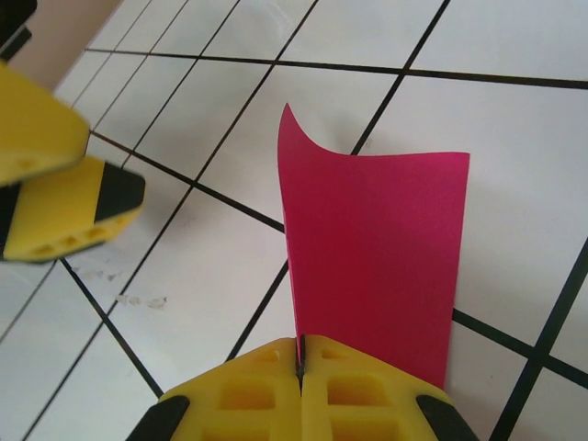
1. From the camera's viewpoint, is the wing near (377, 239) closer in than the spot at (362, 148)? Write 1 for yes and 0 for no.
1
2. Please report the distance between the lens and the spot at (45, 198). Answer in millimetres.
approx. 149 millimetres
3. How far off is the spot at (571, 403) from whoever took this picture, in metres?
approx. 0.101 metres
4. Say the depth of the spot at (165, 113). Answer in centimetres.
approx. 29.9 centimetres
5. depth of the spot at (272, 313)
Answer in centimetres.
approx. 16.3 centimetres
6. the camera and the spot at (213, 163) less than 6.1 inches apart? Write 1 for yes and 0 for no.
0
